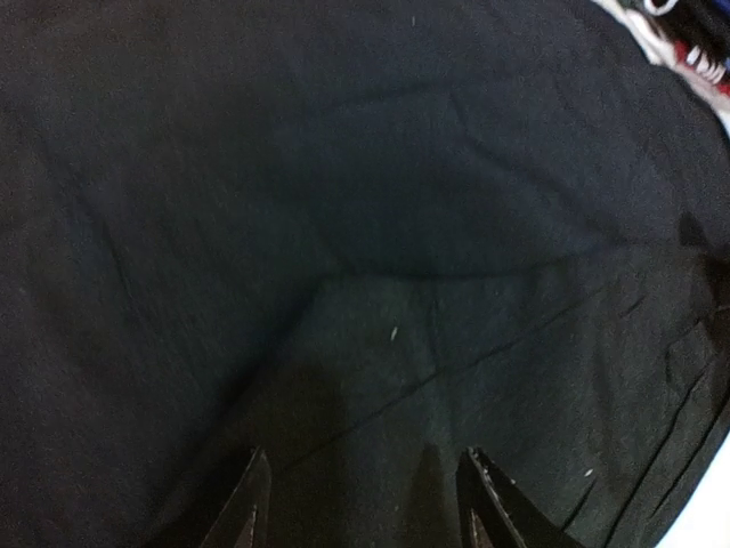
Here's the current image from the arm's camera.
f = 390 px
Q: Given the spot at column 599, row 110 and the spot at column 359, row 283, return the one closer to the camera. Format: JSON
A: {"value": "spot at column 359, row 283"}
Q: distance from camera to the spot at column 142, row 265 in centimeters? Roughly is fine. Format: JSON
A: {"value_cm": 12}
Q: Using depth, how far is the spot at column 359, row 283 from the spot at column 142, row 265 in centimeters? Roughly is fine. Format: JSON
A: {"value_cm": 7}
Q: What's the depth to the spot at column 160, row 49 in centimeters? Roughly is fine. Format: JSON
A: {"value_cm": 14}
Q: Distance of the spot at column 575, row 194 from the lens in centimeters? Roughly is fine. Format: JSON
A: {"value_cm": 18}
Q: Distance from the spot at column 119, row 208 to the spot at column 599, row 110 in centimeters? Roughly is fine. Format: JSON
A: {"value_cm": 27}
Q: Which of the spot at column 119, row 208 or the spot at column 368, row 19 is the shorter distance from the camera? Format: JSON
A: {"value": "spot at column 119, row 208"}
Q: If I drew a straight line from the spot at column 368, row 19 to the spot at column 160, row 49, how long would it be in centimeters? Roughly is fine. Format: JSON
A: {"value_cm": 10}
